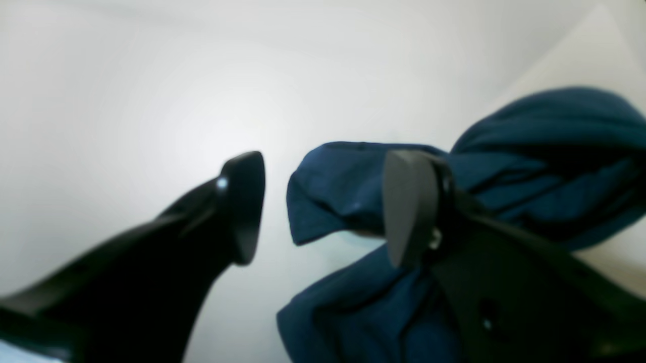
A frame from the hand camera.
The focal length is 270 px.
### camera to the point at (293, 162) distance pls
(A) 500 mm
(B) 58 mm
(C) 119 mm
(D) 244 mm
(D)

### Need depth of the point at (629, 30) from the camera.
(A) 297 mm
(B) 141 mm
(A)

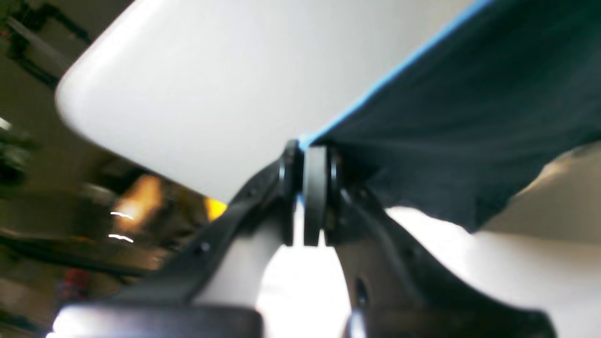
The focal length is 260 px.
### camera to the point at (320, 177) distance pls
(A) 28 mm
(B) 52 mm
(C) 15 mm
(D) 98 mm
(D)

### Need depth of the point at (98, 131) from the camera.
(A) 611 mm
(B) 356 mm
(B)

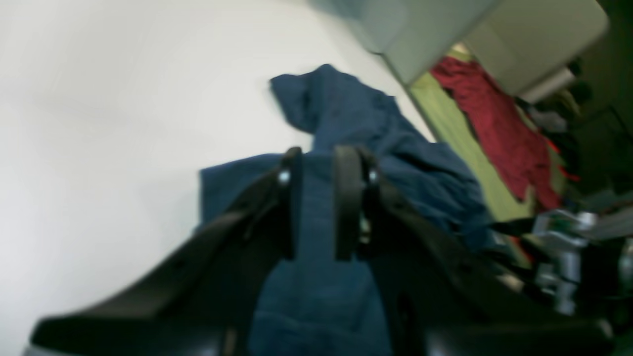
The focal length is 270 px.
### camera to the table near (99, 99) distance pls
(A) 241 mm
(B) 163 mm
(A)

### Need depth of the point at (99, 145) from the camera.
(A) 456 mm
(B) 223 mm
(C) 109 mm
(B)

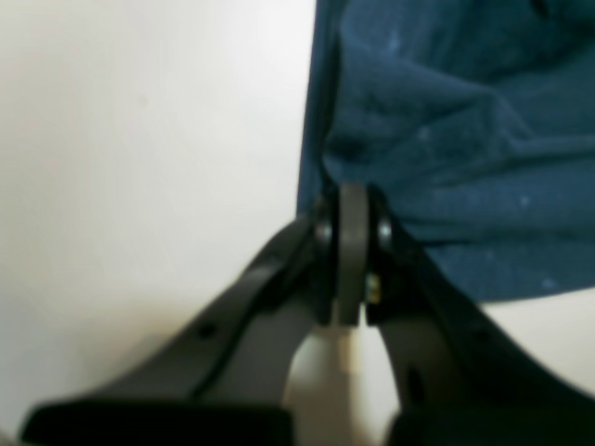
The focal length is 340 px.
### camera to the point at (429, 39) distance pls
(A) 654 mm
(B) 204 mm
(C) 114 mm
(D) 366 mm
(C)

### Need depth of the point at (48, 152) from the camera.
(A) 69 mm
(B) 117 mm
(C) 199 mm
(B)

